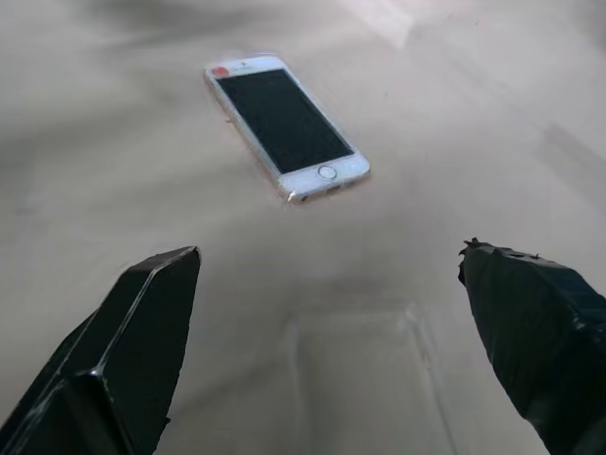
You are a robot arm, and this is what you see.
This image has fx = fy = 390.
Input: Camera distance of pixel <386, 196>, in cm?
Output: 21.4
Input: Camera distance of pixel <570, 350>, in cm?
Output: 6.4
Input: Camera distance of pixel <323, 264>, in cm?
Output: 17.5
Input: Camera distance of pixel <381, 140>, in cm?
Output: 24.2
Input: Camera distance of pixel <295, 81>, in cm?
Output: 25.4
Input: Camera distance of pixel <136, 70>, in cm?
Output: 23.0
